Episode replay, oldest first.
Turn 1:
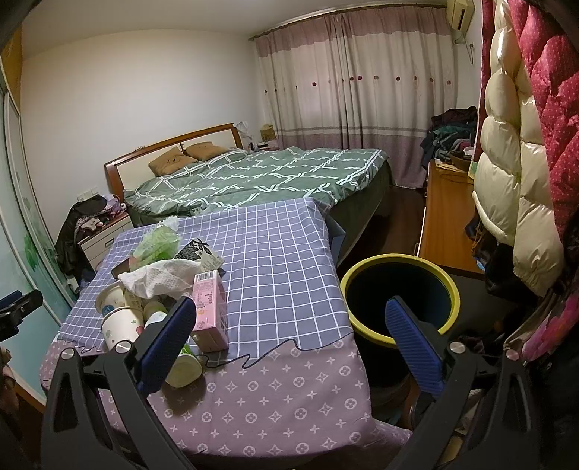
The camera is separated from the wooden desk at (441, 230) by 74 cm.
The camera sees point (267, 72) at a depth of 298 cm.
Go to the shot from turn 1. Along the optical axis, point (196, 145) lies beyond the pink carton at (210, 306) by 226 cm.
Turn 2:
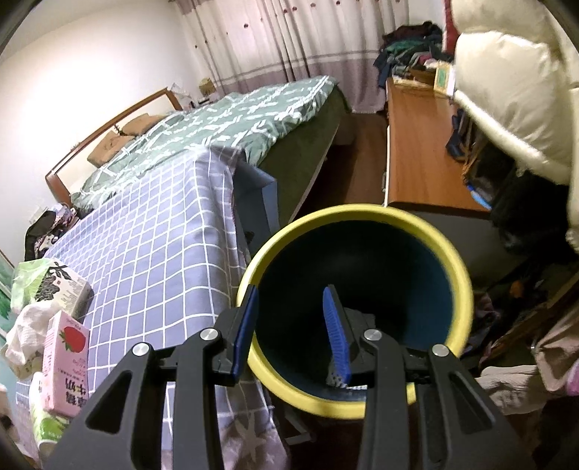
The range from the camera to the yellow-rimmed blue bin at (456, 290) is 17 cm.
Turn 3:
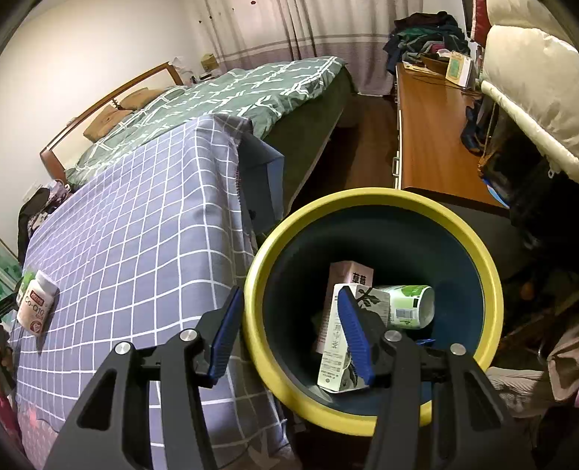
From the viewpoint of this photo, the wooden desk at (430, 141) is 50 cm away.
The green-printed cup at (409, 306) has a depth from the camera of 23 cm.
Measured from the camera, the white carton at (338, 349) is 21 cm away.
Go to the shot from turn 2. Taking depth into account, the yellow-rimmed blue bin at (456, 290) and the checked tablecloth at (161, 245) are 33 cm apart.
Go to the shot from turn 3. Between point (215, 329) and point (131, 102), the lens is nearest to point (215, 329).
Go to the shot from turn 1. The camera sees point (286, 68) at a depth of 281 cm.
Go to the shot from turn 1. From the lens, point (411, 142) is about 242 cm away.
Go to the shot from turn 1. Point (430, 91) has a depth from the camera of 201 cm.
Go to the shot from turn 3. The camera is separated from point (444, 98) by 71 cm.
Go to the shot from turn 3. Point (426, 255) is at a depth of 24 cm.
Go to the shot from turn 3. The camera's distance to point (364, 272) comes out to 28 cm.
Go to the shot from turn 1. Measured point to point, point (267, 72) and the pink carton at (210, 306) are 384 cm apart.
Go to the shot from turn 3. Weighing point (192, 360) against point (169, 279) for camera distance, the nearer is point (192, 360).
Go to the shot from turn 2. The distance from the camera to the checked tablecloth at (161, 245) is 25 cm.
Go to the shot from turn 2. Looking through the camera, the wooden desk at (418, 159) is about 53 cm away.
